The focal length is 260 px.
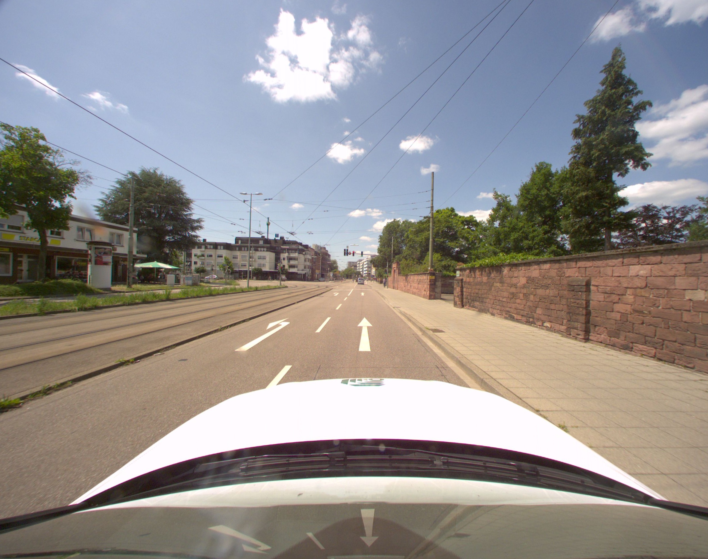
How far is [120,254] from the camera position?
3122cm

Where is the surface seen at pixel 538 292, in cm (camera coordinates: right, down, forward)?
(513, 41, 756)

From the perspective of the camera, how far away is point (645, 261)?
4.71 metres

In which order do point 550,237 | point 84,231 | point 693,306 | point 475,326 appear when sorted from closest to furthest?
point 693,306
point 475,326
point 84,231
point 550,237

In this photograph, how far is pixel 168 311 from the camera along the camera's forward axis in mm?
11516

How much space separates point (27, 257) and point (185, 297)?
854 inches

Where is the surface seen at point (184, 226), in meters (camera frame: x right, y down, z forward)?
(-28.57, -8.40, 43.42)

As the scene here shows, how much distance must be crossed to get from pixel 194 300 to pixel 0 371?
13.0 meters

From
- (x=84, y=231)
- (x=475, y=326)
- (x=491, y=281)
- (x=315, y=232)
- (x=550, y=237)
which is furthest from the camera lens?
(x=550, y=237)

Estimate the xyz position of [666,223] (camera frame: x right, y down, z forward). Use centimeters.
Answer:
(4629, -807, 3994)

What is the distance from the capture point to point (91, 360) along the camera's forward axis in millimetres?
4740

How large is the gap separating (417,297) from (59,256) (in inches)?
1393

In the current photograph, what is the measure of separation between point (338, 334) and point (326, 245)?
2713 cm

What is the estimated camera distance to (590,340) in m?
5.78

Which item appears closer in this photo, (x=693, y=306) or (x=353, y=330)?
(x=693, y=306)

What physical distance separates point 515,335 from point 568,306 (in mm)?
1386

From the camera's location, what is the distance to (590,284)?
5845 millimetres

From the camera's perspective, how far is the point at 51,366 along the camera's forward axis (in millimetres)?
4448

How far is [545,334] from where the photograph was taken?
661 centimetres

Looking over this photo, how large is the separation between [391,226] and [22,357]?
2062 inches

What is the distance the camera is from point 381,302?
17428mm

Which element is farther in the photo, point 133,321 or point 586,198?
point 586,198
